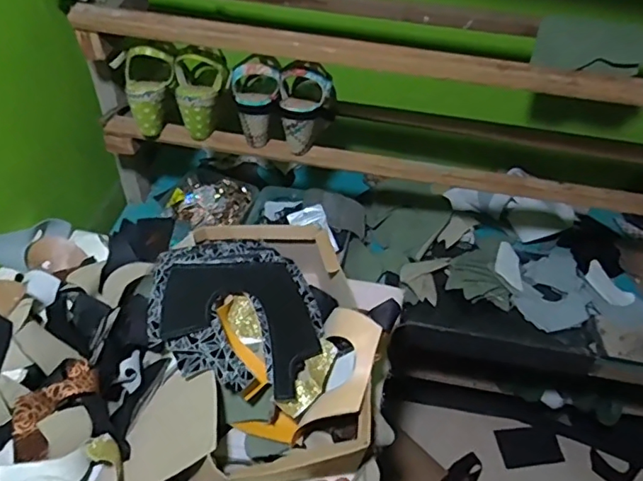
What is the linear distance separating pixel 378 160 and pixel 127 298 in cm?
44.5

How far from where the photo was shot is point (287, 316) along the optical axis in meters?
0.69

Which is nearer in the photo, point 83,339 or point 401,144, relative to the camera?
point 83,339

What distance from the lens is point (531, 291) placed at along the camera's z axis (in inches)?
40.57

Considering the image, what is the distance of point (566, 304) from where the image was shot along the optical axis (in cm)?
101.6

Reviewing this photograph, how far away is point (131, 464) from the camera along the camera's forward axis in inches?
24.92

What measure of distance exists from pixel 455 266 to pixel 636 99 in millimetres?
426

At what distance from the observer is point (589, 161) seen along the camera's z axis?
3.480 ft

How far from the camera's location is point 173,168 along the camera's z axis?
129.1cm

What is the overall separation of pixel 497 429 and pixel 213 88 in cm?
122.2

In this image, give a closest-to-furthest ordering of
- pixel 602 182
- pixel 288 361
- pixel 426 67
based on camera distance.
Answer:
pixel 288 361 → pixel 426 67 → pixel 602 182

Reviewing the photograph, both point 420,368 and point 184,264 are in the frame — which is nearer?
point 184,264

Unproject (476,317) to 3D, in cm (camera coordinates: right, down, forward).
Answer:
(29.1, 14.5, 100.2)

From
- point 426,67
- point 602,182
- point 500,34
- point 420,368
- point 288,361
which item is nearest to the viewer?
point 288,361

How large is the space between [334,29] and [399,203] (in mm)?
368

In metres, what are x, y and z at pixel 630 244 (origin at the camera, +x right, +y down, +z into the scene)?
(0.695, 0.009, 1.205)

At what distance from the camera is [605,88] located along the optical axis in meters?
0.75

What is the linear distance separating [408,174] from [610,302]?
1.643ft

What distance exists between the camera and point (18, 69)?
824 mm

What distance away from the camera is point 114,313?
27.09 inches

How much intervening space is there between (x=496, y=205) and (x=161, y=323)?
804mm

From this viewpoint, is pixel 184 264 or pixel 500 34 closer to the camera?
pixel 184 264

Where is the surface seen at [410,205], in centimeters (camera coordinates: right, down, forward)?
(18.6, -7.3, 112.3)
